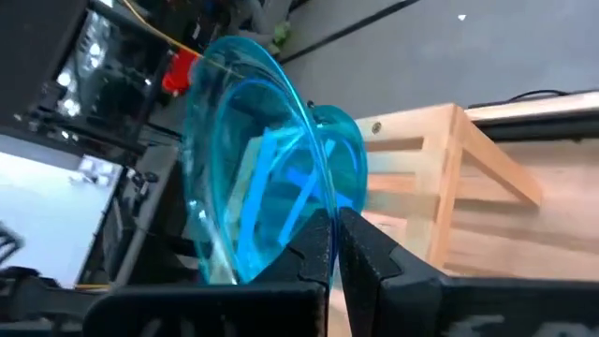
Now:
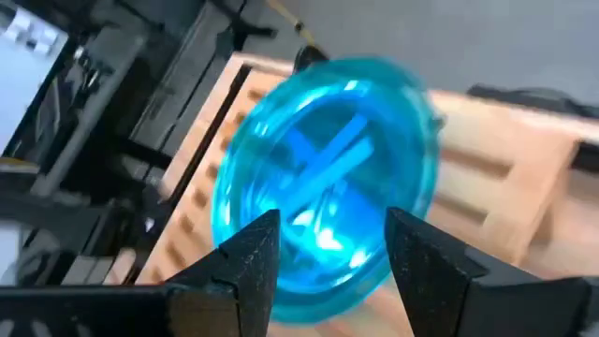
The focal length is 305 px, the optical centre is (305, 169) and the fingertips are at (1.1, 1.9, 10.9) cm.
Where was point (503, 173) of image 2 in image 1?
[421, 144]
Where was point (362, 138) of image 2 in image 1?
[333, 156]
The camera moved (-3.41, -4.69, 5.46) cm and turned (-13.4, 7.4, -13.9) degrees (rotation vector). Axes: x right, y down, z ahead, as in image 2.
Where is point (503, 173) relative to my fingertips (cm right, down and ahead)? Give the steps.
In image 1: (421, 144)
Lens distortion: small
With the camera's turn undone = (421, 144) rotated by (13.4, -7.4, 13.9) degrees = (392, 97)
Disparity in x = 392 − 503 = -111 px
Pixels from centre = 392 − 305 = 87 px
Depth = (focal length × move right − pixels from centre × move ahead) / disparity = (305 × (-3.41) − 87 × 5.46) / (-111) = (-1040.05 − 475.02) / (-111) = -1515.07 / (-111) = 13.6 cm
Right of the camera = (x − centre x) × depth / focal length = (503 − 305) × 13.6 / 305 = 8.8 cm
Down from the camera = (y − centre y) × depth / focal length = (173 − 169) × 13.6 / 305 = 0.2 cm
From the fingertips = (right, down, depth) − fingertips = (8.8, 0.2, 13.6) − (1.1, 1.9, 10.9) = (7.7, -1.7, 2.7) cm
Would closing now pinch that exact spot? no
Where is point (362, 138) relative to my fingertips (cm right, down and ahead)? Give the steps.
In image 1: (333, 156)
Lens distortion: small
With the camera's turn undone = (333, 156) rotated by (13.4, -7.4, 13.9) degrees = (305, 86)
Disparity in x = 305 − 362 = -57 px
Pixels from centre = 305 − 305 = 0 px
Depth = (focal length × move right − pixels from centre × move ahead) / disparity = (305 × (-3.41) − 0 × 5.46) / (-57) = (-1040.05 − 0) / (-57) = -1040.05 / (-57) = 18.2 cm
Right of the camera = (x − centre x) × depth / focal length = (362 − 305) × 18.2 / 305 = 3.4 cm
Down from the camera = (y − centre y) × depth / focal length = (138 − 169) × 18.2 / 305 = -1.8 cm
From the fingertips = (right, down, depth) − fingertips = (3.4, -1.8, 18.2) − (1.1, 1.9, 10.9) = (2.3, -3.7, 7.3) cm
Would closing now pinch that exact spot? no
